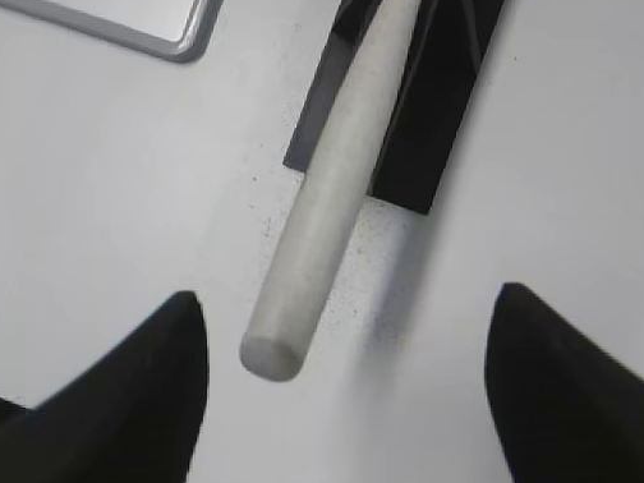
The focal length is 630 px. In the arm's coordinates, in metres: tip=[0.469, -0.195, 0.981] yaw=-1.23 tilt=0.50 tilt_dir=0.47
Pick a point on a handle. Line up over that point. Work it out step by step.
Handle: at (322, 217)
Spot straight below the gripper: (370, 283)
Error right in the image: about -0.009 m
Error up in the image: about 0.025 m
Image right, in the arm's axes = (cos(yaw), sin(yaw)) = (cos(-1.23), sin(-1.23)) = (0.334, -0.942)
Image up, in the arm's axes = (-sin(yaw), cos(yaw)) = (0.942, 0.334)
Move = error right * image right + error up * image up = -0.009 * (0.334, -0.942) + 0.025 * (0.942, 0.334) = (0.021, 0.017) m
Target = tip + move = (0.469, -0.195) + (0.021, 0.017) = (0.490, -0.178) m
Distance to move = sqrt(0.021^2 + 0.017^2) = 0.027 m
Lined up already (within 0.02 m)? 0.027 >= 0.02, so no
